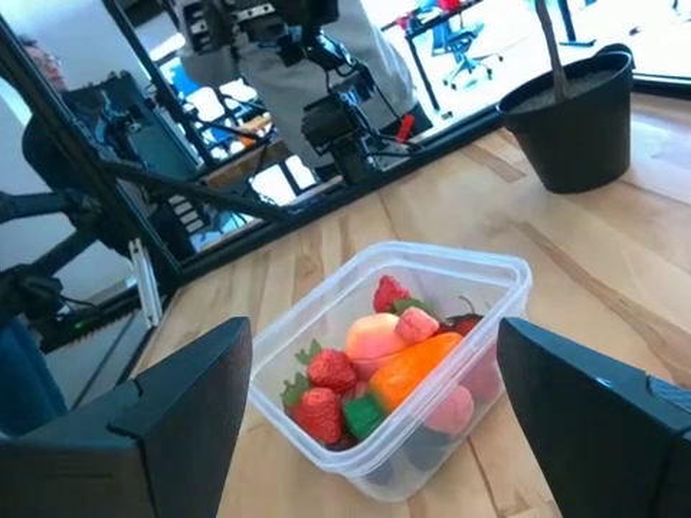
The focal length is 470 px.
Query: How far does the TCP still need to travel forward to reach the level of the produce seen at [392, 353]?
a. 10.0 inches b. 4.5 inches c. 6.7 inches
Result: c.
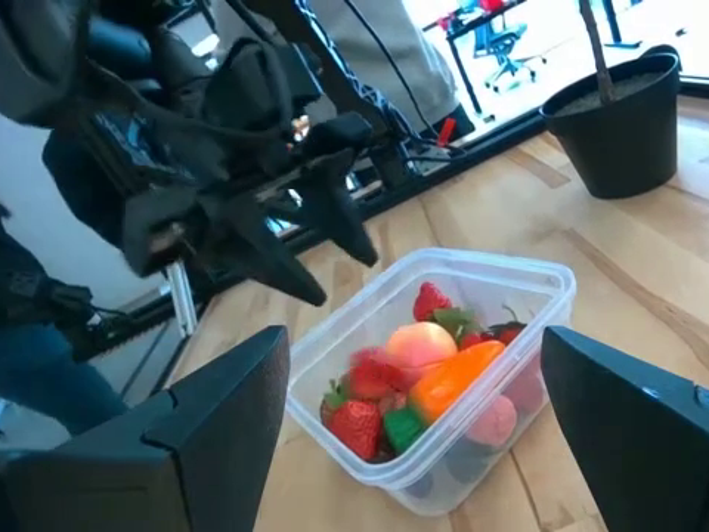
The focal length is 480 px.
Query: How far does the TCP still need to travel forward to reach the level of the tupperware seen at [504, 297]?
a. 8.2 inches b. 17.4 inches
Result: a.
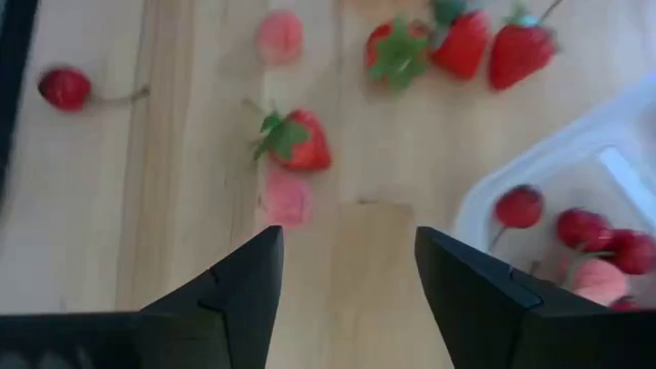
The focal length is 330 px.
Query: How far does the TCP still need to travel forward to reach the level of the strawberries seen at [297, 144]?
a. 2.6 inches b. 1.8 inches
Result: a.
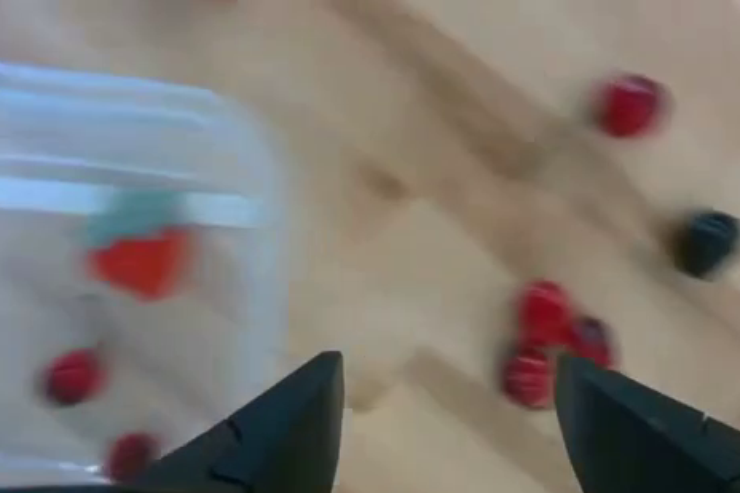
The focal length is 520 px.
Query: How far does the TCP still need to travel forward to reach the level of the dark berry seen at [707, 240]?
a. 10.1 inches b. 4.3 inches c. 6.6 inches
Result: b.
